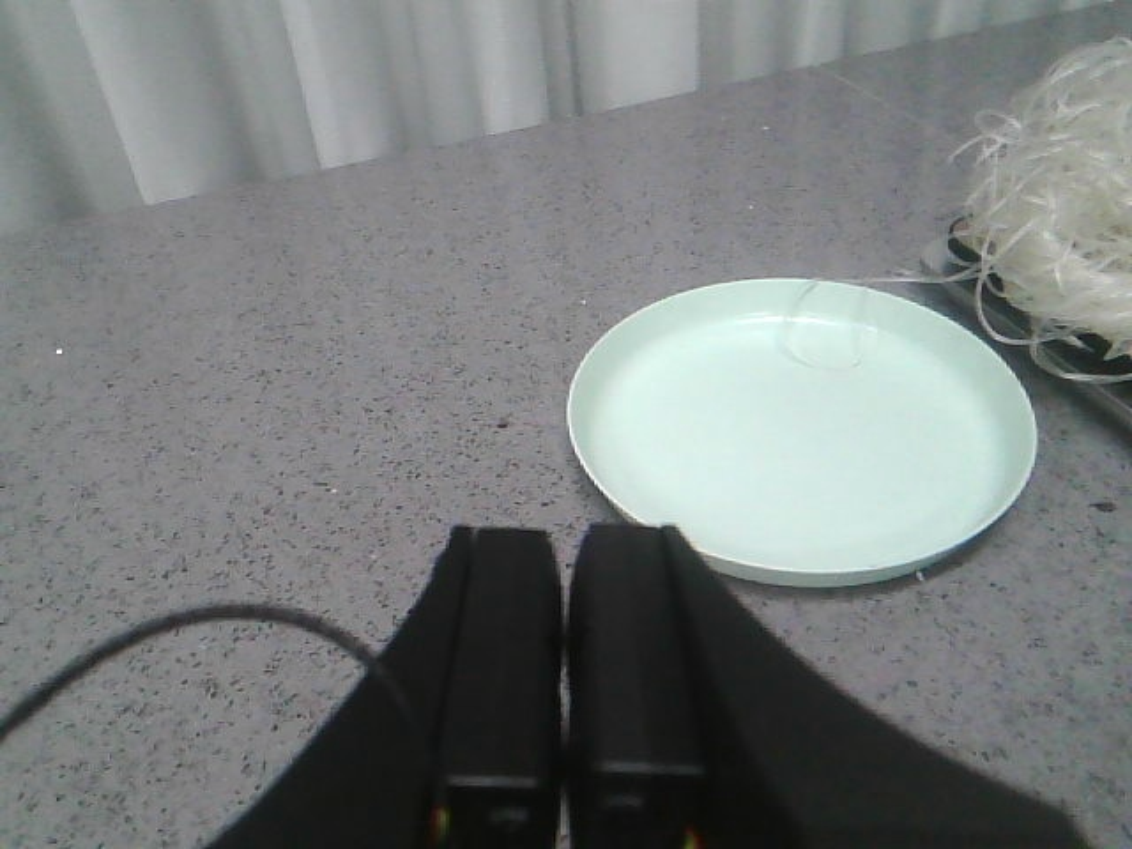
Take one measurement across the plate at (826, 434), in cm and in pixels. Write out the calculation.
Actual span ≈ 17.7 cm
Edge pixels: (570, 433), (1035, 433)
Apparent span = 1035 - 570 = 465 px
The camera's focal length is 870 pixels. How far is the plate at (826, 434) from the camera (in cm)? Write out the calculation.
Distance = focal length · actual span / apparent span = 870 · 17.7 / 465 = 33.1 cm
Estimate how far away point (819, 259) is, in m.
0.481
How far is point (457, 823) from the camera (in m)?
0.073
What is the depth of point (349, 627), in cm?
31.3
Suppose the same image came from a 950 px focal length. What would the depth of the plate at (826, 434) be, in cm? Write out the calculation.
Distance = focal length · actual span / apparent span = 950 · 17.7 / 465 = 36.2 cm
